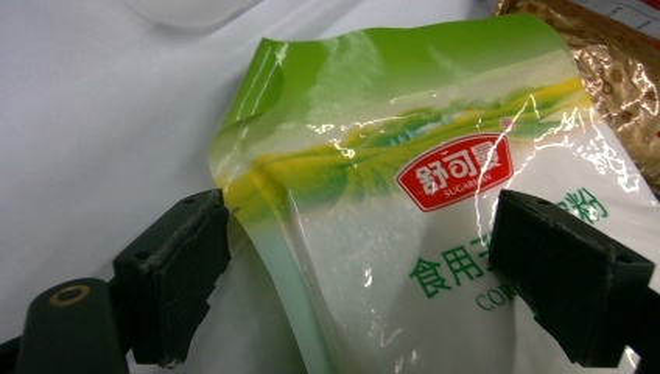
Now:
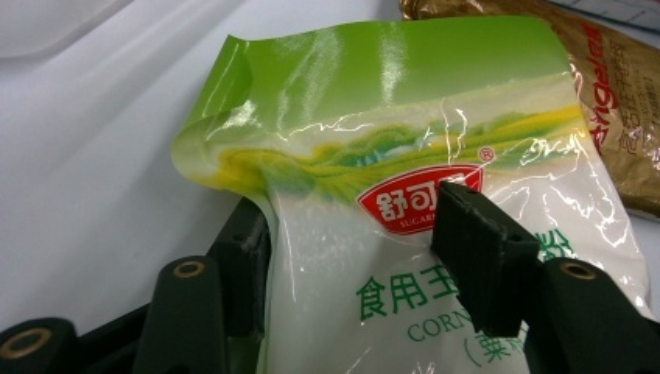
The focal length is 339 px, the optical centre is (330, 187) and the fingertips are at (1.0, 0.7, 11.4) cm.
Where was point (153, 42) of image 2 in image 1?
[288, 29]
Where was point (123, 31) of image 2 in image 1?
[265, 18]
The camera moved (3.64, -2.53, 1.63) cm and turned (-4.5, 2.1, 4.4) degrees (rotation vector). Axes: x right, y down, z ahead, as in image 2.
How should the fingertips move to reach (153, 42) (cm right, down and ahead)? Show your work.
In image 1: (288, 29)
Lens distortion: small
With the camera's turn undone = (288, 29) rotated by (4.5, -2.1, -4.4) degrees = (260, -1)
Shift in x = 260 - 153 = 107 px
Pixels from centre = 260 - 330 = -70 px
Depth = (focal length * move right - pixels from centre * move ahead) / shift = (339 * 3.64 - (-70) * 1.63) / 107 = (1233.96 - (-114.1)) / 107 = 1348.06 / 107 = 12.6 cm
Right of the camera = (x - centre x) * depth / focal length = (153 - 330) * 12.6 / 339 = -6.6 cm
Down from the camera = (y - centre y) * depth / focal length = (42 - 187) * 12.6 / 339 = -5.4 cm
From the fingertips = (right, down, depth) - fingertips = (-6.6, -5.4, 12.6) - (1.0, 0.7, 11.4) = (-7.6, -6.1, 1.2) cm
Is that point where the fingertips would close? no
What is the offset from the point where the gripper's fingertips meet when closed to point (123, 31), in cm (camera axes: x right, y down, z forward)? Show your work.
In image 1: (265, 18)
Lens distortion: small
With the camera's turn undone = (265, 18) rotated by (4.5, -2.1, -4.4) degrees = (234, -12)
Shift in x = 234 - 123 = 111 px
Pixels from centre = 234 - 330 = -96 px
Depth = (focal length * move right - pixels from centre * move ahead) / shift = (339 * 3.64 - (-96) * 1.63) / 111 = (1233.96 - (-156.48)) / 111 = 1390.44 / 111 = 12.5 cm
Right of the camera = (x - centre x) * depth / focal length = (123 - 330) * 12.5 / 339 = -7.6 cm
Down from the camera = (y - centre y) * depth / focal length = (31 - 187) * 12.5 / 339 = -5.8 cm
From the fingertips = (right, down, depth) - fingertips = (-7.6, -5.8, 12.5) - (1.0, 0.7, 11.4) = (-8.6, -6.5, 1.1) cm
Is that point where the fingertips would close? no
